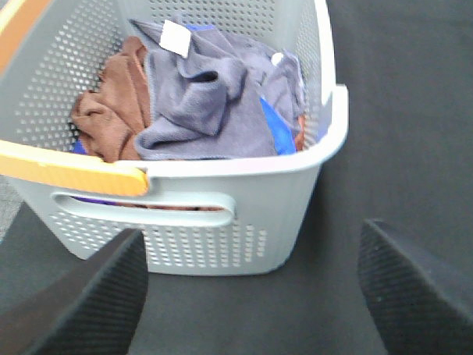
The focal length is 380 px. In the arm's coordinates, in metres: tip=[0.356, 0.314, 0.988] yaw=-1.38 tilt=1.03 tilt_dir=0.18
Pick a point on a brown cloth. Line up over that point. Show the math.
Brown cloth: pixel (113, 108)
Going straight down, the gripper lands: below the image
Gap right in the image ~ -0.138 m
Gap up in the image ~ 0.246 m
Image right, in the arm's axes = (cos(yaw), sin(yaw)) = (cos(-1.38), sin(-1.38)) = (0.190, -0.982)
Image up, in the arm's axes = (-sin(yaw), cos(yaw)) = (0.982, 0.190)
Move = gap right * image right + gap up * image up = -0.138 * (0.190, -0.982) + 0.246 * (0.982, 0.190) = (0.215, 0.182) m
Goal = tip + move = (0.356, 0.314) + (0.215, 0.182) = (0.571, 0.496) m
Distance to move = sqrt(0.215**2 + 0.182**2) = 0.282 m
Lined up before the move (within 0.02 m)? 0.282 >= 0.02, so no
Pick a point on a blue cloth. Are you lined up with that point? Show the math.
Blue cloth: pixel (277, 128)
Going straight down, the gripper lands: below the image
Gap right in the image ~ 0.042 m
Gap up in the image ~ 0.232 m
Image right, in the arm's axes = (cos(yaw), sin(yaw)) = (cos(-1.38), sin(-1.38)) = (0.190, -0.982)
Image up, in the arm's axes = (-sin(yaw), cos(yaw)) = (0.982, 0.190)
Move = gap right * image right + gap up * image up = 0.042 * (0.190, -0.982) + 0.232 * (0.982, 0.190) = (0.236, 0.003) m
Goal = tip + move = (0.356, 0.314) + (0.236, 0.003) = (0.592, 0.317) m
Distance to move = sqrt(0.236**2 + 0.003**2) = 0.236 m
Lined up (within 0.02 m)? 0.236 >= 0.02, so no
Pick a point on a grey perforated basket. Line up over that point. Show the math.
Grey perforated basket: pixel (235, 192)
Going straight down, the gripper lands: below the image
Gap right in the image ~ -0.004 m
Gap up in the image ~ 0.081 m
Image right, in the arm's axes = (cos(yaw), sin(yaw)) = (cos(-1.38), sin(-1.38)) = (0.190, -0.982)
Image up, in the arm's axes = (-sin(yaw), cos(yaw)) = (0.982, 0.190)
Move = gap right * image right + gap up * image up = -0.004 * (0.190, -0.982) + 0.081 * (0.982, 0.190) = (0.079, 0.019) m
Goal = tip + move = (0.356, 0.314) + (0.079, 0.019) = (0.435, 0.333) m
Distance to move = sqrt(0.079**2 + 0.019**2) = 0.081 m
Lined up before the move (within 0.02 m)? 0.081 >= 0.02, so no
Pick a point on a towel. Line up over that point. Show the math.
Towel: pixel (210, 97)
Going straight down, the gripper lands: below the image
Gap right in the image ~ -0.029 m
Gap up in the image ~ 0.213 m
Image right, in the arm's axes = (cos(yaw), sin(yaw)) = (cos(-1.38), sin(-1.38)) = (0.190, -0.982)
Image up, in the arm's axes = (-sin(yaw), cos(yaw)) = (0.982, 0.190)
Move = gap right * image right + gap up * image up = -0.029 * (0.190, -0.982) + 0.213 * (0.982, 0.190) = (0.204, 0.069) m
Goal = tip + move = (0.356, 0.314) + (0.204, 0.069) = (0.560, 0.383) m
Distance to move = sqrt(0.204**2 + 0.069**2) = 0.215 m
Lined up before the move (within 0.02 m)? 0.215 >= 0.02, so no
